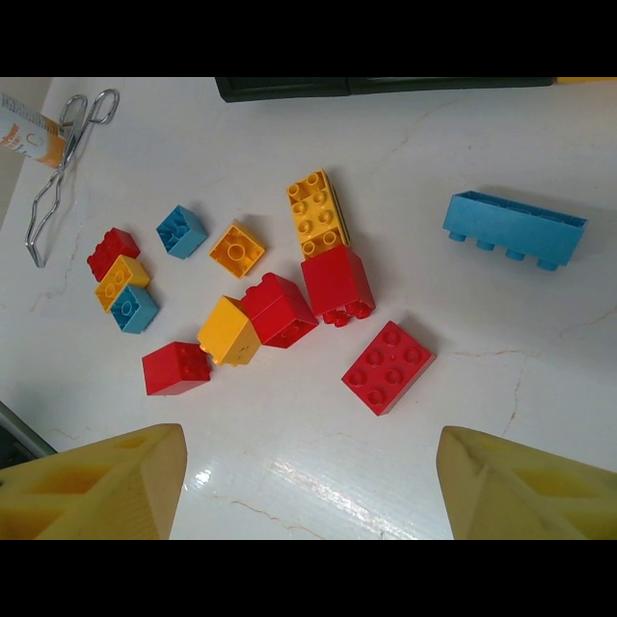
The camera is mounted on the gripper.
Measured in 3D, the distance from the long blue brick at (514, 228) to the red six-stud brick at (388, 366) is 9.9 cm.
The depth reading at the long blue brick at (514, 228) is 19.0 cm.
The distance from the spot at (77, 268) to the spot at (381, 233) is 35.2 cm.
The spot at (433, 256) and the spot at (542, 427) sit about 11.3 cm from each other.
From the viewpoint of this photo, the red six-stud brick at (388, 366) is 22.2 cm away.
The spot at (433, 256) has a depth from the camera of 23.9 cm.
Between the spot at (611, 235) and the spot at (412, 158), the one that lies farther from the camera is the spot at (412, 158).
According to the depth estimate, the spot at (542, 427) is 19.6 cm from the camera.
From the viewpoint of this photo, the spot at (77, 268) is 42.5 cm away.
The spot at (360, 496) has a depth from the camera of 23.4 cm.
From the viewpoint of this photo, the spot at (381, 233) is 25.8 cm away.
